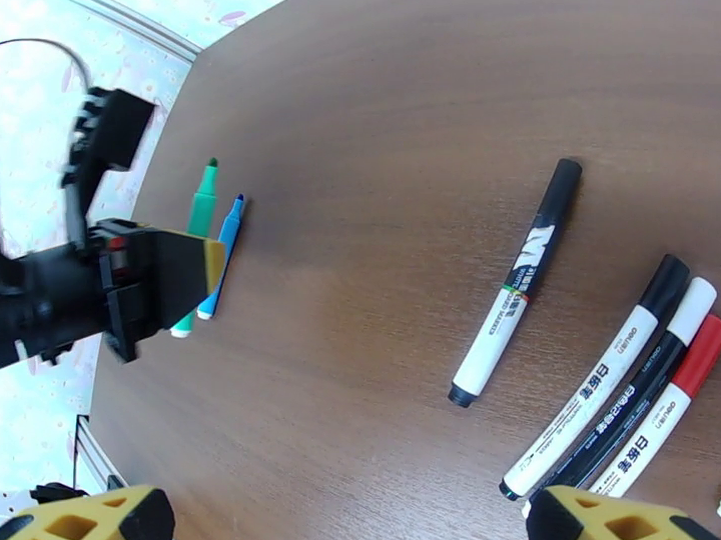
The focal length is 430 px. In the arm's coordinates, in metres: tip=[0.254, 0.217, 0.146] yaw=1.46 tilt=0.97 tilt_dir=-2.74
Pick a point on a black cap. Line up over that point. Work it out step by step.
Black cap: at (563, 181)
Spot straight below the gripper: (513, 465)
Offset right in the image ≈ 0.047 m
Offset up in the image ≈ 0.140 m
Image right, in the arm's axes = (cos(yaw), sin(yaw)) = (cos(1.46), sin(1.46)) = (0.111, 0.994)
Image up, in the arm's axes = (-sin(yaw), cos(yaw)) = (-0.994, 0.111)
Move = offset right × image right + offset up × image up = 0.047 × (0.111, 0.994) + 0.140 × (-0.994, 0.111) = (-0.134, 0.062) m
New position = tip + move = (0.254, 0.217) + (-0.134, 0.062) = (0.120, 0.279) m
Distance to move = √((-0.134)² + 0.062²) = 0.148 m
Lined up before moving (within 0.02 m)? 0.148 ≥ 0.02, so no
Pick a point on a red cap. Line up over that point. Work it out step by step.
Red cap: at (704, 343)
Spot straight below the gripper: (513, 465)
Offset right in the image ≈ 0.102 m
Offset up in the image ≈ 0.043 m
Image right, in the arm's axes = (cos(yaw), sin(yaw)) = (cos(1.46), sin(1.46)) = (0.111, 0.994)
Image up, in the arm's axes = (-sin(yaw), cos(yaw)) = (-0.994, 0.111)
Move = offset right × image right + offset up × image up = 0.102 × (0.111, 0.994) + 0.043 × (-0.994, 0.111) = (-0.031, 0.106) m
New position = tip + move = (0.254, 0.217) + (-0.031, 0.106) = (0.223, 0.323) m
Distance to move = √((-0.031)² + 0.106²) = 0.110 m
Lined up before moving (within 0.02 m)? 0.110 ≥ 0.02, so no
